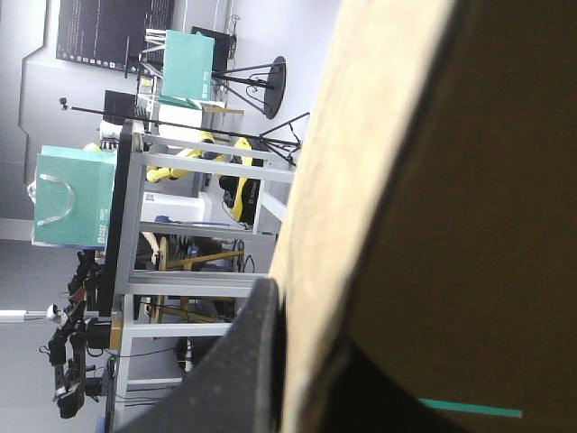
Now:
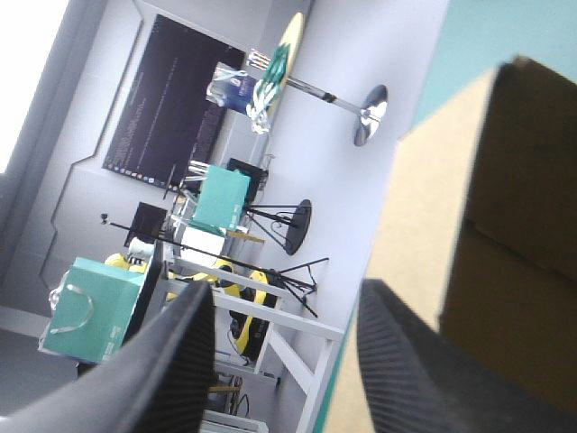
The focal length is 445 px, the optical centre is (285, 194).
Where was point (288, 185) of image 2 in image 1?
[258, 46]
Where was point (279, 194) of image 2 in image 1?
[250, 57]
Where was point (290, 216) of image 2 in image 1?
[265, 77]
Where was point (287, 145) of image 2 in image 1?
[250, 0]
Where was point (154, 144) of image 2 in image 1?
[105, 23]
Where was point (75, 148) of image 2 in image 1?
[21, 41]
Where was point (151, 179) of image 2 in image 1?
[112, 64]
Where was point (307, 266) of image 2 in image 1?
[289, 124]
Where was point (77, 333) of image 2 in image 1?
[64, 221]
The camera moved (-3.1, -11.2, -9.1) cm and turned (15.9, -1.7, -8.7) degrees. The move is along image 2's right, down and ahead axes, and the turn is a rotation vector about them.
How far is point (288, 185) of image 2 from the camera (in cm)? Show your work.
Same point in image 1: (258, 46)
Lens distortion: small
With the camera's turn undone = (258, 46) rotated by (-15.9, 1.7, 8.7) degrees = (285, 173)
Shift in y = 173 − 185 = -12 px
Pixels from centre = 173 − 194 = -21 px
Depth = (focal length × move down − pixels from centre × move ahead) ÷ shift = (445 × (-11.2) − (-21) × (-9.1)) ÷ (-12) = (-4984 − 191.1) ÷ (-12) = -5175.1 ÷ (-12) = 431.3 cm
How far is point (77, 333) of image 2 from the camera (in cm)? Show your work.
Same point in image 1: (64, 221)
Lens distortion: small
With the camera's turn undone = (64, 221) rotated by (-15.9, 1.7, 8.7) degrees = (59, 314)
Shift in y = 314 − 333 = -19 px
Pixels from centre = 314 − 194 = 120 px
Depth = (focal length × move down − pixels from centre × move ahead) ÷ shift = (445 × (-11.2) − 120 × (-9.1)) ÷ (-19) = (-4984 − (-1092)) ÷ (-19) = -3892 ÷ (-19) = 204.8 cm
